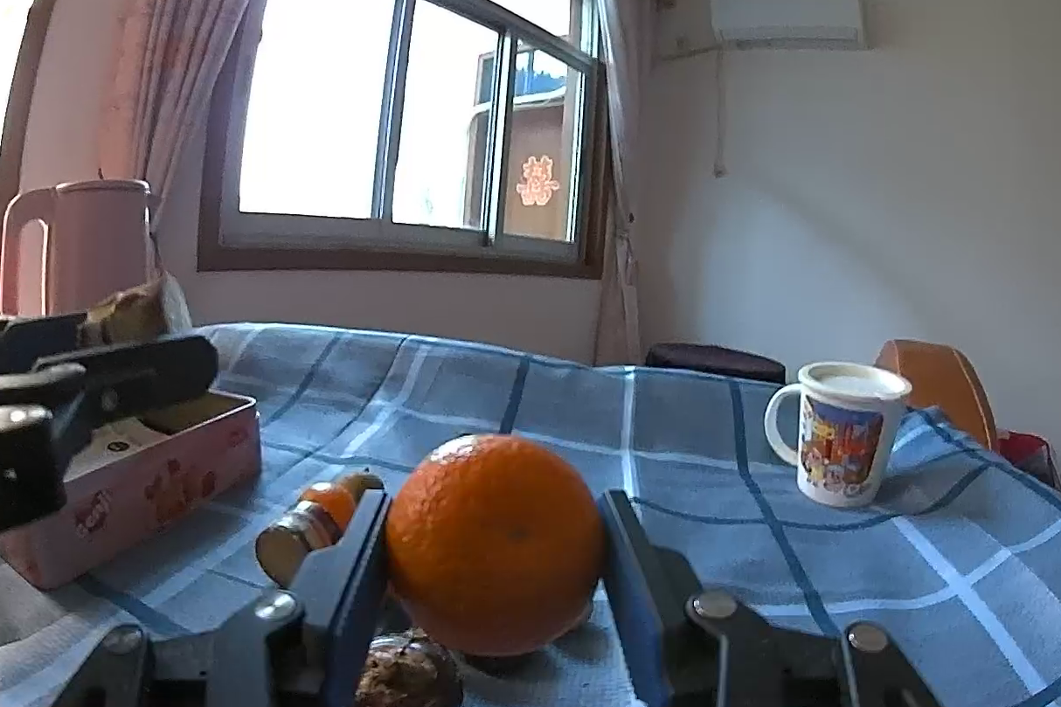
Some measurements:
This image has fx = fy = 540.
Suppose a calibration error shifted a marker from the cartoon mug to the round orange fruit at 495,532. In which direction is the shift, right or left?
Left
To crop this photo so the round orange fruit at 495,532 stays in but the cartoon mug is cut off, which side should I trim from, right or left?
Right
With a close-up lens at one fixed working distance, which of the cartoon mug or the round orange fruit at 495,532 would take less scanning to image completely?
The round orange fruit
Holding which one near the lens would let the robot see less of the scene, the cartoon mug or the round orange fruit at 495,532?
The cartoon mug
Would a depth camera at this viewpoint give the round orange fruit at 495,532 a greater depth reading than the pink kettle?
No
